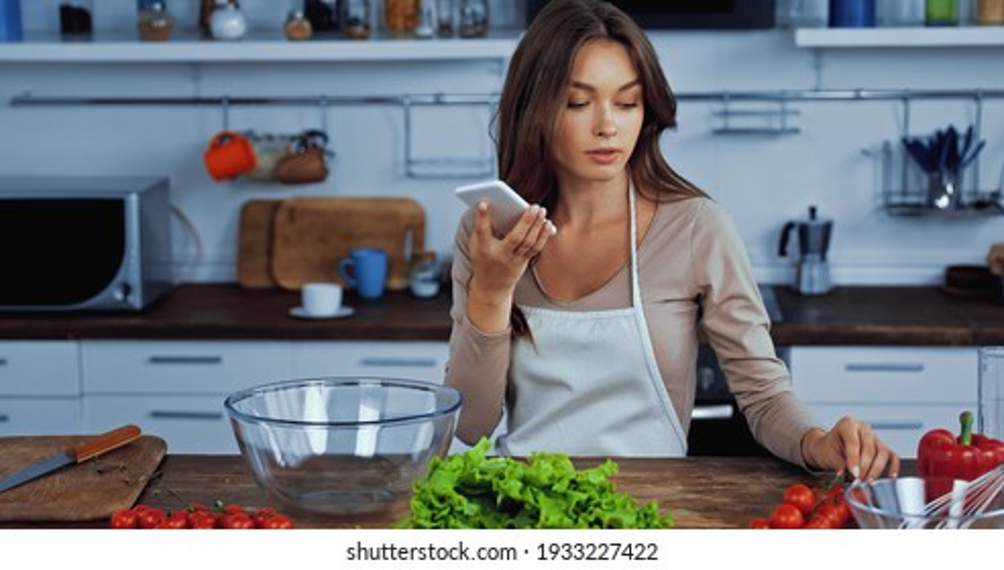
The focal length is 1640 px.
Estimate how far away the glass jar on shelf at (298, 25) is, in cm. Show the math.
Edges: (297, 10), (297, 40)
True span ~ 7.8 cm
Span in pixels = 40 - 10 = 30 px
Distance = focal length * true span / span in pixels = 1640 * 7.8 / 30 = 426.4 cm
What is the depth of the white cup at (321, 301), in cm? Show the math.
Edges: (300, 299), (342, 299)
True span ~ 10.2 cm
Span in pixels = 342 - 300 = 42 px
Distance = focal length * true span / span in pixels = 1640 * 10.2 / 42 = 398.3 cm
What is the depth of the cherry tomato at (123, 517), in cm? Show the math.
Edges: (109, 519), (138, 519)
True span ~ 3.5 cm
Span in pixels = 138 - 109 = 29 px
Distance = focal length * true span / span in pixels = 1640 * 3.5 / 29 = 197.9 cm
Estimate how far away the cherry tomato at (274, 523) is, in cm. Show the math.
Edges: (255, 522), (293, 522)
True span ~ 4.4 cm
Span in pixels = 293 - 255 = 38 px
Distance = focal length * true span / span in pixels = 1640 * 4.4 / 38 = 189.9 cm
